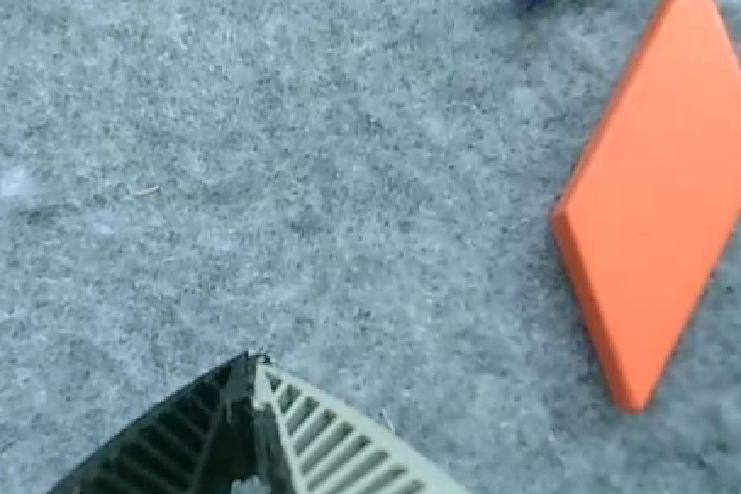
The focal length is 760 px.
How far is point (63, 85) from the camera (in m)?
0.140
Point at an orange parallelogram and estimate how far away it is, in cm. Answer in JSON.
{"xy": [648, 207], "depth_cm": 12.4}
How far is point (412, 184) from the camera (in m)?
0.135
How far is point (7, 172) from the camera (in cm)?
14.0
